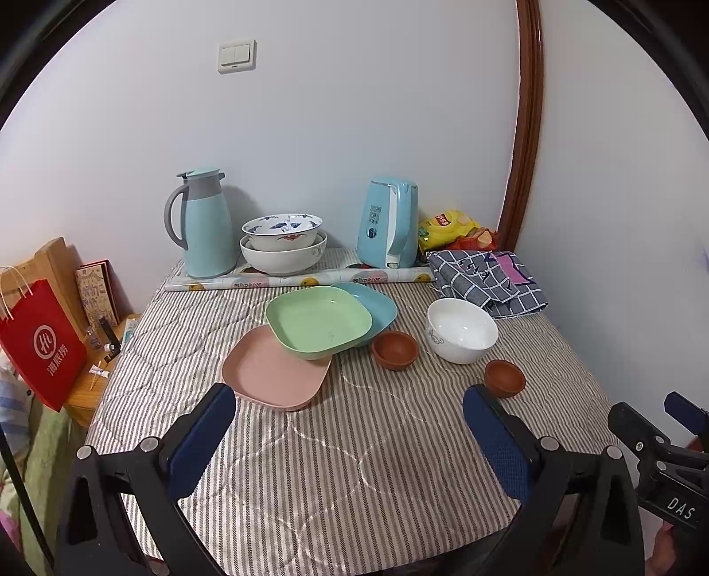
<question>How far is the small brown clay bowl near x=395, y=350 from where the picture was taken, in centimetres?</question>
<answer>The camera is 41.3 cm from the small brown clay bowl near x=395, y=350.</answer>
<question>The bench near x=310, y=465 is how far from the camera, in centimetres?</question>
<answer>Around 26.7 cm.</answer>
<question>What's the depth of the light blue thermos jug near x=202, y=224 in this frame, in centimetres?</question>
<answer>Depth: 49.2 cm.</answer>
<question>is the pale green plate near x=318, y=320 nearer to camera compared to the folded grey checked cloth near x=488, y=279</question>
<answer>Yes.</answer>
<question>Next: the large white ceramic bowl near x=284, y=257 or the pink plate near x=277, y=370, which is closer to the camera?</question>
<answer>The pink plate, it seems.</answer>
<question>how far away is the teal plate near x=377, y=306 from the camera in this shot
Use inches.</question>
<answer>It's roughly 19.4 in from the lens.</answer>
